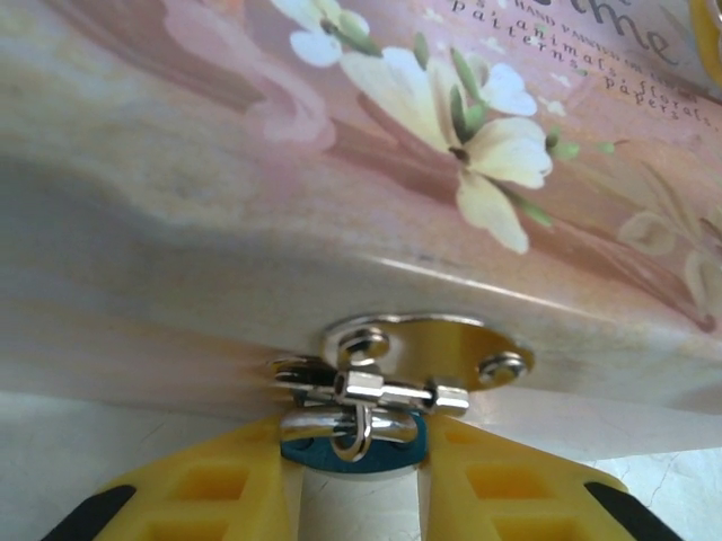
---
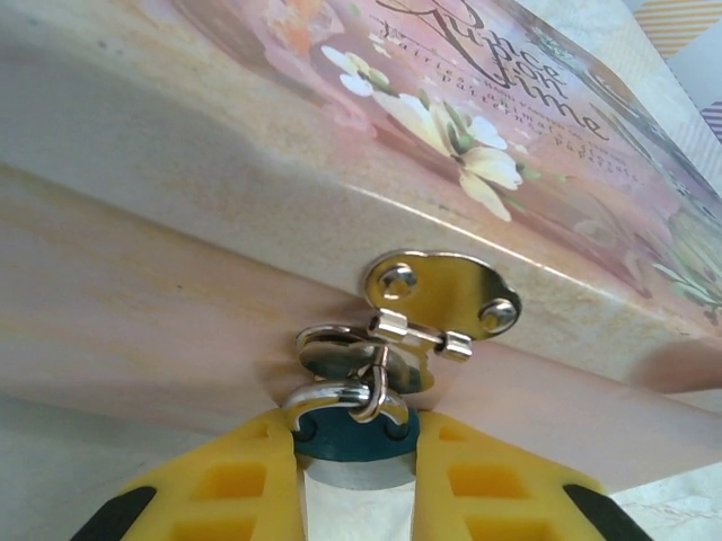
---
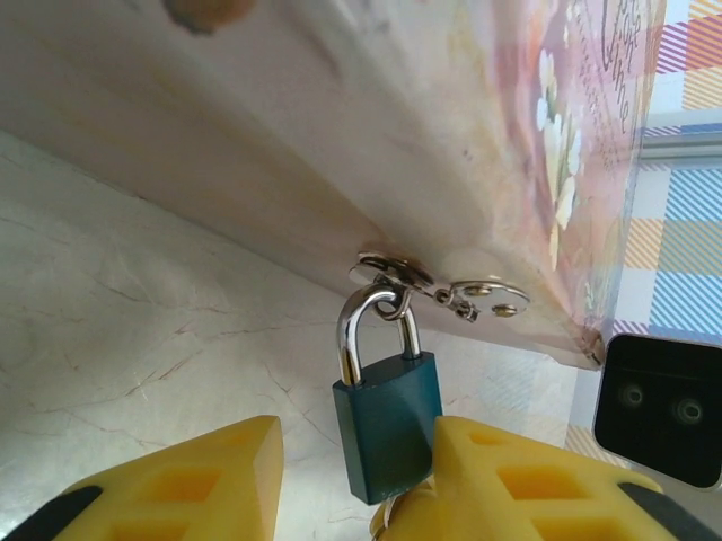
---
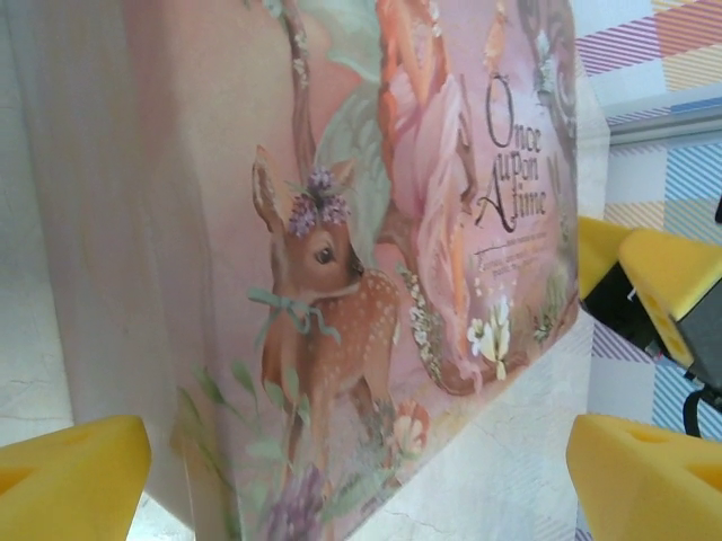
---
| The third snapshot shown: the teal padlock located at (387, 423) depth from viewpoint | 9.1 cm. |
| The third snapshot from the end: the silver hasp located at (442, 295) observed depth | 6.5 cm. |
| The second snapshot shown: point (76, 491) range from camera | 12.0 cm. |
